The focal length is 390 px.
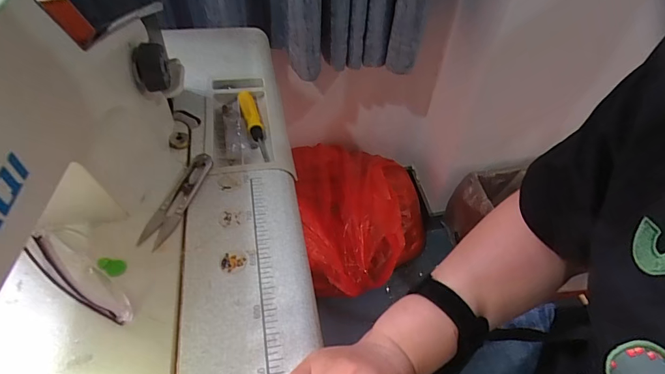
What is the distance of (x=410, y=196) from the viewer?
1109 millimetres

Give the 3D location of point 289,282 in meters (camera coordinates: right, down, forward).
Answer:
(-0.038, 0.084, 0.344)

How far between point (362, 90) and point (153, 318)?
34.56 inches

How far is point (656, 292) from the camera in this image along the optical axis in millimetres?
212

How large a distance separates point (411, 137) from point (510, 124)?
13.81 inches

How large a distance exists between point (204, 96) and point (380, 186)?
57.8 centimetres

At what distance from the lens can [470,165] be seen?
105.4cm

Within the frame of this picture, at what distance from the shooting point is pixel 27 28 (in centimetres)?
21.5

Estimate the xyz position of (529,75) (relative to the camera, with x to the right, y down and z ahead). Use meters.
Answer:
(0.435, -0.247, 0.860)

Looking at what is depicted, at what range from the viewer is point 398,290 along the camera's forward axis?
3.647 ft

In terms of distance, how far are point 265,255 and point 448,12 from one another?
0.811 meters

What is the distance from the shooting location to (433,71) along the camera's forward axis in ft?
3.588

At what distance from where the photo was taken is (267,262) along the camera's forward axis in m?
0.354

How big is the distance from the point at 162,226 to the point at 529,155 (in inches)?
38.26

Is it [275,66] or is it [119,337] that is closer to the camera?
[119,337]

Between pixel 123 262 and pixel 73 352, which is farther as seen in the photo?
pixel 123 262

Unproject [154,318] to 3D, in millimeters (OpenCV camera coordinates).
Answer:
(-144, 107, 314)

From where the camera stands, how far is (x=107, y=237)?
1.176 ft

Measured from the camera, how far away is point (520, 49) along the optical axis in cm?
80.2

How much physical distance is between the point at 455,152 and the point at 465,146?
0.099 feet

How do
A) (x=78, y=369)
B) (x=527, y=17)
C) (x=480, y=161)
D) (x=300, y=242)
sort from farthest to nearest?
(x=480, y=161) > (x=527, y=17) > (x=300, y=242) > (x=78, y=369)

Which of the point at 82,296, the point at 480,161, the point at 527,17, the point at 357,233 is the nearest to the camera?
the point at 82,296
